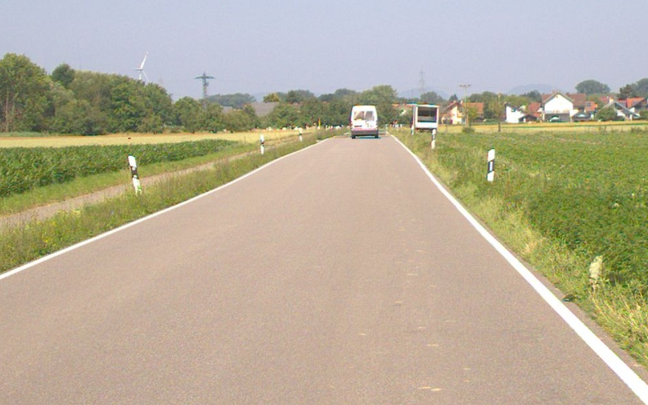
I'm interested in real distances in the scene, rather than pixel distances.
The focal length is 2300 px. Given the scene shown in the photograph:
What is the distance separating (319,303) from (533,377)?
579 cm

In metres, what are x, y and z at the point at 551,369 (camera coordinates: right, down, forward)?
(1.40, 1.02, 14.19)

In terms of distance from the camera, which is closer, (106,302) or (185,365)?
(185,365)

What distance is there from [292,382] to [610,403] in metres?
2.02

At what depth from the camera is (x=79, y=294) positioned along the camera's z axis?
21507 millimetres

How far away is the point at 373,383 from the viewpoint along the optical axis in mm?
13485

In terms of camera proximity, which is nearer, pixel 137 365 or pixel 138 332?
pixel 137 365

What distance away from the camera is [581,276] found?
21.6m

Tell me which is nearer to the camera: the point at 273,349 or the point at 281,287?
the point at 273,349

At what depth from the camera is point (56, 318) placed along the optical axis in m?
19.0

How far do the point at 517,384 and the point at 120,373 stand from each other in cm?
256

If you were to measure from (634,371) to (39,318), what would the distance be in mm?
6423

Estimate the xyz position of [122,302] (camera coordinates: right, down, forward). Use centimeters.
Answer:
(-177, 87, 2027)

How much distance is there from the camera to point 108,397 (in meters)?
12.9

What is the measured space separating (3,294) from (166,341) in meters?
6.14

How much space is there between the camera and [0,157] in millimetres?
63999

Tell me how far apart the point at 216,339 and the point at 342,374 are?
2434mm

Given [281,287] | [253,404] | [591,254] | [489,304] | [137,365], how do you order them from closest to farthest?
1. [253,404]
2. [137,365]
3. [489,304]
4. [281,287]
5. [591,254]

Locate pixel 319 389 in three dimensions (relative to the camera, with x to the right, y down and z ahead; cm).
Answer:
(-2, 107, 1320)

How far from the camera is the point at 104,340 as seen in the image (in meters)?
16.5

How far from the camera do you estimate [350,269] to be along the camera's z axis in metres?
23.4

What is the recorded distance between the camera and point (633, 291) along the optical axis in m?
18.6

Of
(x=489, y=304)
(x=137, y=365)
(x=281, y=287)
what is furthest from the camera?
(x=281, y=287)
